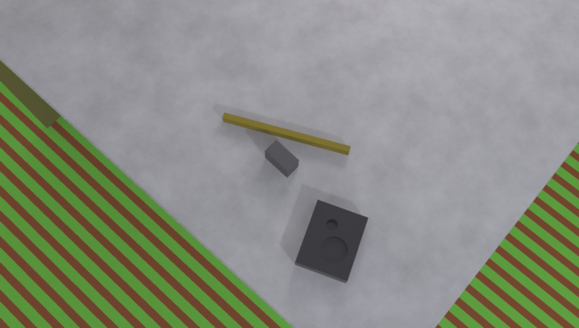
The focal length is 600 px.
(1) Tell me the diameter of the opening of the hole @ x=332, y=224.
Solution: 1.7 cm.
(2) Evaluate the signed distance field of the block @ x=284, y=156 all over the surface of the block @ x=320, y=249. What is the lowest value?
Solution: 5.8 cm.
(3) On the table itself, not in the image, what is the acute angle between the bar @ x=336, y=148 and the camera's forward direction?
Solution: 77 deg.
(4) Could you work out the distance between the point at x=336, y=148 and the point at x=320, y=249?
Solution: 15.3 cm.
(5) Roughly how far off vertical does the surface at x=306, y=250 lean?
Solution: 90 deg.
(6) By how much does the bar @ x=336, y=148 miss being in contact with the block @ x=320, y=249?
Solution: 8.6 cm.
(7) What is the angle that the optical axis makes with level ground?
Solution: 71 deg.
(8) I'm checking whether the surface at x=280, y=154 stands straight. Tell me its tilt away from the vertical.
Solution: 90 deg.
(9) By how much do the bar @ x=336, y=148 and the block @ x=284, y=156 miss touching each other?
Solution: 1.7 cm.
